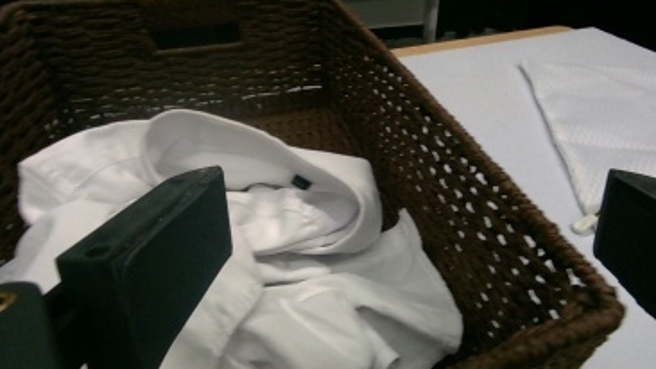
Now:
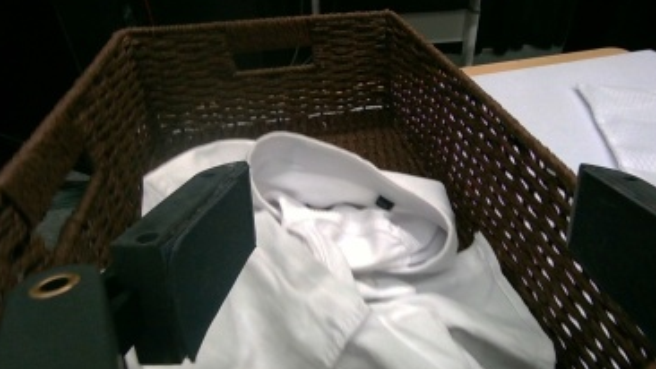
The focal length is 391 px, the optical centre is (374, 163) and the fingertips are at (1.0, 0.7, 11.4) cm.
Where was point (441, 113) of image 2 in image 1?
[367, 88]
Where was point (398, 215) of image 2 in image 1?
[318, 195]
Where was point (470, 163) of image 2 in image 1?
[392, 139]
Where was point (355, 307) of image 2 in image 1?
[247, 290]
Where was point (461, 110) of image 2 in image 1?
[382, 83]
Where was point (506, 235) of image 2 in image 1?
[425, 210]
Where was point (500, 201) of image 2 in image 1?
[419, 175]
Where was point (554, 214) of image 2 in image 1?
[460, 184]
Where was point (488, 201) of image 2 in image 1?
[409, 176]
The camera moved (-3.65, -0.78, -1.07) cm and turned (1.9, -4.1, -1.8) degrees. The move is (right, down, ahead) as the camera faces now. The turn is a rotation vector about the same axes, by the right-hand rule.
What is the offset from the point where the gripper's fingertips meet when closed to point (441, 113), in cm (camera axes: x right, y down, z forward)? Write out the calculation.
Match in image 1: (367, 88)
Lens distortion: small
Without the rotation = (367, 88) rotated by (-1.9, 4.1, 1.8) degrees = (397, 102)
Disparity in x = 397 - 441 = -44 px
Pixels from centre = 397 - 374 = 23 px
Depth = (focal length * move right - pixels from centre * move ahead) / disparity = (391 * (-3.65) - 23 * (-1.07)) / (-44) = (-1427.15 - (-24.61)) / (-44) = -1402.54 / (-44) = 31.9 cm
Right of the camera = (x - centre x) * depth / focal length = (441 - 374) * 31.9 / 391 = 5.5 cm
Down from the camera = (y - centre y) * depth / focal length = (113 - 163) * 31.9 / 391 = -4.1 cm
Offset = (right, down, depth) - fingertips = (5.5, -4.1, 31.9) - (1.0, 0.7, 11.4) = (4.5, -4.8, 20.5) cm
If I closed now, would that point be between the fingertips? no
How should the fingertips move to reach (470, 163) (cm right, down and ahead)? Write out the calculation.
Match in image 1: (392, 139)
Lens distortion: small
Without the rotation = (392, 139) rotated by (-1.9, 4.1, 1.8) degrees = (421, 153)
Disparity in x = 421 - 470 = -49 px
Pixels from centre = 421 - 374 = 47 px
Depth = (focal length * move right - pixels from centre * move ahead) / disparity = (391 * (-3.65) - 47 * (-1.07)) / (-49) = (-1427.15 - (-50.29)) / (-49) = -1376.86 / (-49) = 28.1 cm
Right of the camera = (x - centre x) * depth / focal length = (470 - 374) * 28.1 / 391 = 6.9 cm
Down from the camera = (y - centre y) * depth / focal length = (163 - 163) * 28.1 / 391 = 0.0 cm
Offset = (right, down, depth) - fingertips = (6.9, 0.0, 28.1) - (1.0, 0.7, 11.4) = (5.9, -0.7, 16.7) cm
If I closed now, would that point be between the fingertips? no
